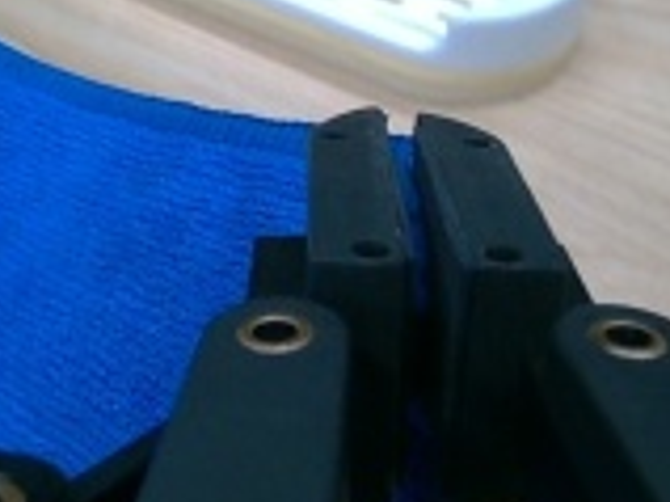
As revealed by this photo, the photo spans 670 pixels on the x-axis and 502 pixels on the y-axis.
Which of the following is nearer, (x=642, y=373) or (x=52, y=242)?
(x=642, y=373)

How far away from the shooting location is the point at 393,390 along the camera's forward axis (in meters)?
0.082

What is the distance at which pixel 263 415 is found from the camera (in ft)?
0.211

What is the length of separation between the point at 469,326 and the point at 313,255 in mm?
15

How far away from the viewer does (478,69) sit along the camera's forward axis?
0.725 ft

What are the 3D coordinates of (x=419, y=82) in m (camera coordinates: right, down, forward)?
(0.021, -0.042, 0.226)

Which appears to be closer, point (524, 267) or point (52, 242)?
point (524, 267)

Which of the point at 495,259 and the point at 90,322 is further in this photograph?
the point at 90,322

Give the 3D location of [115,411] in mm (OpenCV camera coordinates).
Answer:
(-31, 22, 131)

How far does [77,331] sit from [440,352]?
0.243ft

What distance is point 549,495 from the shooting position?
0.254ft

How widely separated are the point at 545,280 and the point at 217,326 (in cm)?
2.8

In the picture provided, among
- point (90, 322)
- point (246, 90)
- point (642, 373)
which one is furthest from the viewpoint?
point (246, 90)

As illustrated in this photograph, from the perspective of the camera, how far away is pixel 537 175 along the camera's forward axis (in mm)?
214

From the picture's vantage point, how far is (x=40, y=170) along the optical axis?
0.529 ft

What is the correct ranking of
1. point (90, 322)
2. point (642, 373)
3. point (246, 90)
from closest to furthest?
1. point (642, 373)
2. point (90, 322)
3. point (246, 90)

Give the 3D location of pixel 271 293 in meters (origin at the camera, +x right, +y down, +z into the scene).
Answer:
(-0.006, 0.004, 0.091)

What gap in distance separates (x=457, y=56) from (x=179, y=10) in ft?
0.287

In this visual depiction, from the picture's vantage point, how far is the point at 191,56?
0.245m

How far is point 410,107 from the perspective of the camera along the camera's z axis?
0.753ft

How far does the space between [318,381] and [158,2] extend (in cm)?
21.7

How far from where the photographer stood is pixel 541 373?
0.076m
